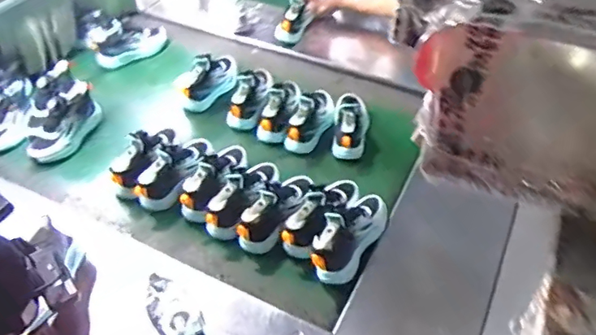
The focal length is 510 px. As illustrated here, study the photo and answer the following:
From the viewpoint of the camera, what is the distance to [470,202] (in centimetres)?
114.8

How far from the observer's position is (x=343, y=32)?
1.835m

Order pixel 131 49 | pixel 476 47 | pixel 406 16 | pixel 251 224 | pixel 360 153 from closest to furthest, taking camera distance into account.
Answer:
pixel 476 47 < pixel 406 16 < pixel 251 224 < pixel 360 153 < pixel 131 49

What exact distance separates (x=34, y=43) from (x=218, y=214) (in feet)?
2.560

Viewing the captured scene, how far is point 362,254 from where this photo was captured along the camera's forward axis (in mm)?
1052

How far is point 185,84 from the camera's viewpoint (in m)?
1.394

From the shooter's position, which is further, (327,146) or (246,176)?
(327,146)

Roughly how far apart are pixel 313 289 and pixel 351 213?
0.568ft

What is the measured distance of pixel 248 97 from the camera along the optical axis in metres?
1.392

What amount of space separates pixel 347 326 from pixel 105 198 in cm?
63.8

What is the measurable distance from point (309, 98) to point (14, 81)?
82.6 cm

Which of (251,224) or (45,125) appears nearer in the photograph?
(251,224)

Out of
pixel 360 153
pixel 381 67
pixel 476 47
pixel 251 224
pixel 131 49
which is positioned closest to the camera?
pixel 476 47

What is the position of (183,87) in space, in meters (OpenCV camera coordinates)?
(-0.311, -0.218, 1.391)

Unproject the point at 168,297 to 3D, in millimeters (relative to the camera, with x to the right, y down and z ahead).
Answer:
(-245, 245, 967)

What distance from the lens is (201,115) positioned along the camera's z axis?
142.3 cm

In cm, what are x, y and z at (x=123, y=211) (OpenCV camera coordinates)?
(-41.2, 10.4, 120.2)

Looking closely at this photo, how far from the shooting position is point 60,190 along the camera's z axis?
4.261ft

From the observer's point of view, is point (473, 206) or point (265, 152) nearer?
point (473, 206)

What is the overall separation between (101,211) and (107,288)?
192mm

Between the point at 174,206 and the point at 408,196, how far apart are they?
0.550 metres

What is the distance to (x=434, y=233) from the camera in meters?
1.130

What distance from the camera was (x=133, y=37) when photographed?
5.297ft
